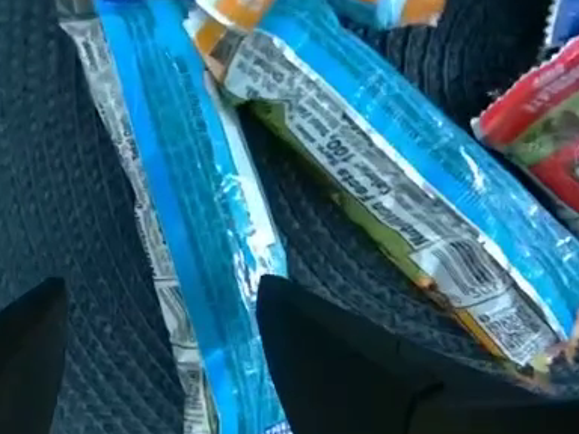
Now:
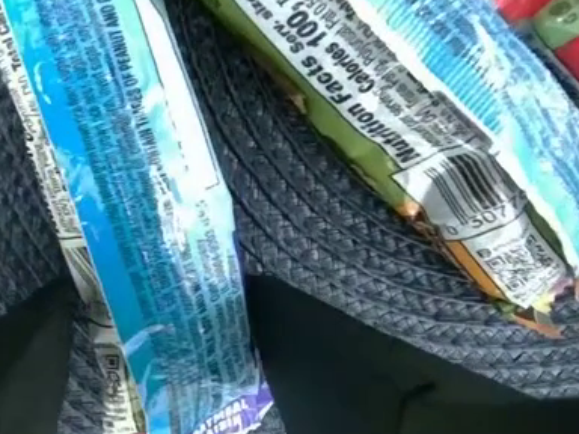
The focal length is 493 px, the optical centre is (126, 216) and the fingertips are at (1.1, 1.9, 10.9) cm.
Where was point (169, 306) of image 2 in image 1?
[239, 332]
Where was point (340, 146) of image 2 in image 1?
[366, 231]
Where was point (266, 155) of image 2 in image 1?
[308, 235]
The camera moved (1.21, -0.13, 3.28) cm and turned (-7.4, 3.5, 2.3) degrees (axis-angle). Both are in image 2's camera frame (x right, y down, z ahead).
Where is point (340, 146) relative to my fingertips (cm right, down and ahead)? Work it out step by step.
Same point in image 1: (366, 231)
Lens distortion: small, but the point shifts too little to triangulate reliably
Depth: about 9.4 cm
Right of the camera = (x - centre x) * depth / focal length = (340 - 126) * 9.4 / 493 = 4.1 cm
Down from the camera = (y - centre y) * depth / focal length = (146 - 216) * 9.4 / 493 = -1.3 cm
From the fingertips = (right, down, depth) - fingertips = (4.1, -1.3, 9.4) - (1.1, 1.9, 10.9) = (3.0, -3.2, -1.5) cm
Between the fingers? no
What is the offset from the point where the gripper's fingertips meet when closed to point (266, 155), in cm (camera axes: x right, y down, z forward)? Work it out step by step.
Same point in image 1: (308, 235)
Lens distortion: small, but the point shifts too little to triangulate reliably
Depth: about 10.0 cm
Right of the camera = (x - centre x) * depth / focal length = (266 - 126) * 10.0 / 493 = 2.8 cm
Down from the camera = (y - centre y) * depth / focal length = (155 - 216) * 10.0 / 493 = -1.2 cm
From the fingertips = (right, down, depth) - fingertips = (2.8, -1.2, 10.0) - (1.1, 1.9, 10.9) = (1.7, -3.1, -0.9) cm
Between the fingers? no
